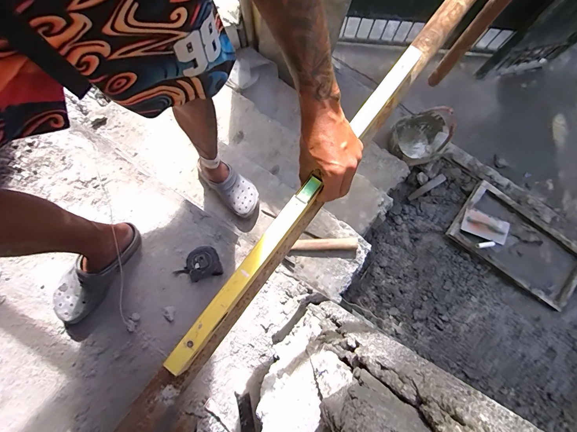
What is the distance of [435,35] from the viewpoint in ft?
1.857

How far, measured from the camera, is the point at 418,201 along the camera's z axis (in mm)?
1852

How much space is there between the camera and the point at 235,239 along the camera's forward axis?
86.5 cm

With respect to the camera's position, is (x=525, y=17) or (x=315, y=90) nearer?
(x=315, y=90)

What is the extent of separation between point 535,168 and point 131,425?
2.400m

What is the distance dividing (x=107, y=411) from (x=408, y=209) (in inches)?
65.55

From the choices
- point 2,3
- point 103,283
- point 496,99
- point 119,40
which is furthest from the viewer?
point 496,99

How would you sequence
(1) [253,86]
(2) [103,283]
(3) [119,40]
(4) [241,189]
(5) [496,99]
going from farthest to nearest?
(5) [496,99]
(1) [253,86]
(4) [241,189]
(2) [103,283]
(3) [119,40]

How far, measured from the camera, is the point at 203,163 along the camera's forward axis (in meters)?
1.005

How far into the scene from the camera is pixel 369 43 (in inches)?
82.40

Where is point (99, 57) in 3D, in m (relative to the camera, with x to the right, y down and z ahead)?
(-0.277, -0.232, 0.452)

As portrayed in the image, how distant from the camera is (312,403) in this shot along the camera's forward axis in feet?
0.775

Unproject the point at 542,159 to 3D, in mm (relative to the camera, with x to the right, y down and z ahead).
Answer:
(1616, -360, 1970)

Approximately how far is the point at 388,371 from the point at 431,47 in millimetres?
586

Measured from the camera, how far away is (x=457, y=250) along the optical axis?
5.869 feet

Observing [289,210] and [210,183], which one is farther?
[210,183]

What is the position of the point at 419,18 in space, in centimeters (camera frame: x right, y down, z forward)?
(78.5, -118.2, 184.9)

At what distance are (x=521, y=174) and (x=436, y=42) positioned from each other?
5.975 feet

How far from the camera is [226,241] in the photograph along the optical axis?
2.807ft

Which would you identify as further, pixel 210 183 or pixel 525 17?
pixel 525 17

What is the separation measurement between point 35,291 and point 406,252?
1662mm

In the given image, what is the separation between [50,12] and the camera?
37.3 cm

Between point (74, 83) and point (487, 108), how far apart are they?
2.281 m
